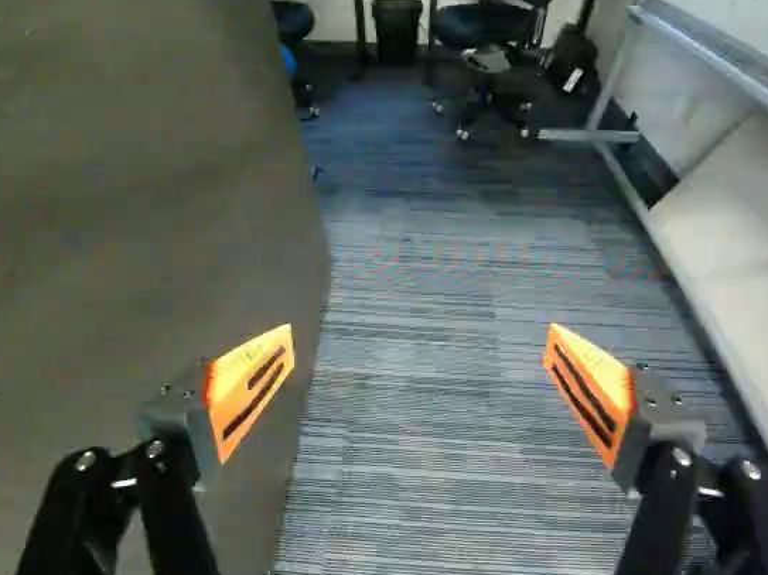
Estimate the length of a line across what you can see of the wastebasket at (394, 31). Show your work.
Actual size: about 30.5 cm
Edge pixels: (376, 31), (417, 31)
Size in the image = 417 - 376 = 41 px
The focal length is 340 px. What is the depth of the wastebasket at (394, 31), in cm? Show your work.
Distance from the camera = focal length * actual size / size in the image = 340 * 30.5 / 41 = 252.9 cm
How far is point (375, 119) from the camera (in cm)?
207.0
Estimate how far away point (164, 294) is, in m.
0.380
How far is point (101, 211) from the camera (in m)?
0.298
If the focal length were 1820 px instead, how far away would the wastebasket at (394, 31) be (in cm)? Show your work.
Distance from the camera = focal length * actual size / size in the image = 1820 * 30.5 / 41 = 1353.9 cm
